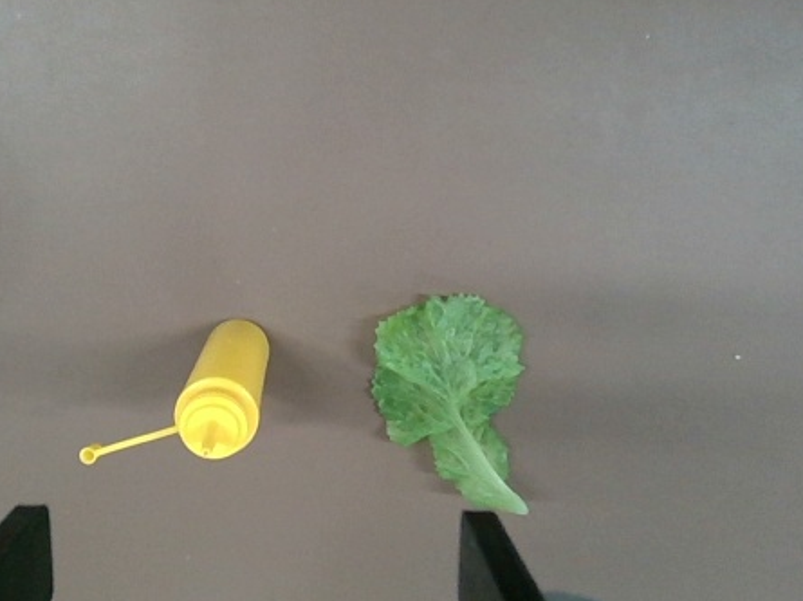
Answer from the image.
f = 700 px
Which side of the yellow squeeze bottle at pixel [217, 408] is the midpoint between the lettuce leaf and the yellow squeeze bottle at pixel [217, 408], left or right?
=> right
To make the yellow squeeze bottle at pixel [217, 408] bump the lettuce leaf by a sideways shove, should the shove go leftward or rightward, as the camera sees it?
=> rightward
